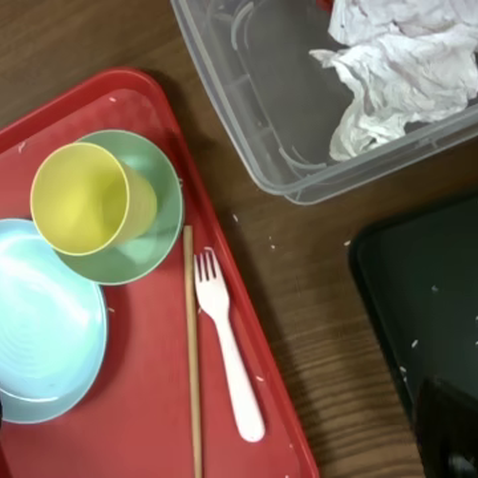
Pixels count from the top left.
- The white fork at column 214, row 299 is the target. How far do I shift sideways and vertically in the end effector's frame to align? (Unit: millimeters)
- You'd move 6 mm right and 120 mm down.
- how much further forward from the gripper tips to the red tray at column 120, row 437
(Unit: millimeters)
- Approximately 203 mm.
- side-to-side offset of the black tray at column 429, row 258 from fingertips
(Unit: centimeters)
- Estimate: 16.6 cm right.
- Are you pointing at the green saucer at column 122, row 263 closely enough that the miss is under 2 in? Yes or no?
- No.
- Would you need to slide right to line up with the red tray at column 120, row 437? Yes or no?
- No.
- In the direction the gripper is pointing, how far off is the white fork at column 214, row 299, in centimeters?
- About 22.8 cm, forward only.
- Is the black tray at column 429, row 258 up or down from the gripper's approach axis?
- Move down.
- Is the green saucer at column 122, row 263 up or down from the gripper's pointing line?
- Go down.
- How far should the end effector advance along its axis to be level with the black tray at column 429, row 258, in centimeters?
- The black tray at column 429, row 258 is 21.5 cm ahead.
